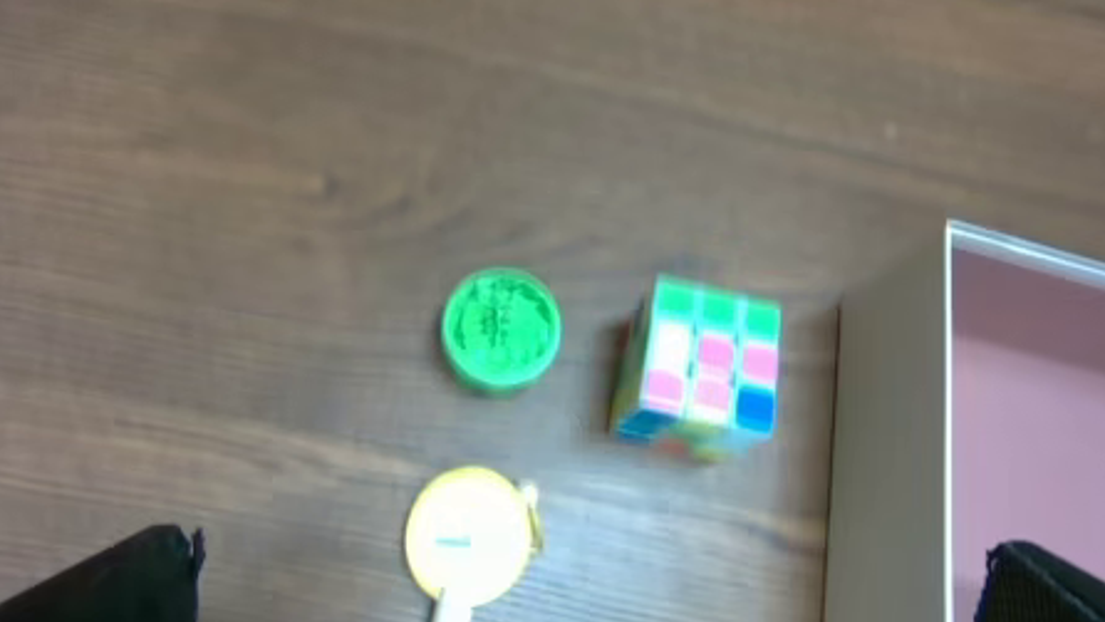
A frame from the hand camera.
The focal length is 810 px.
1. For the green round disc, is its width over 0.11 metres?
No
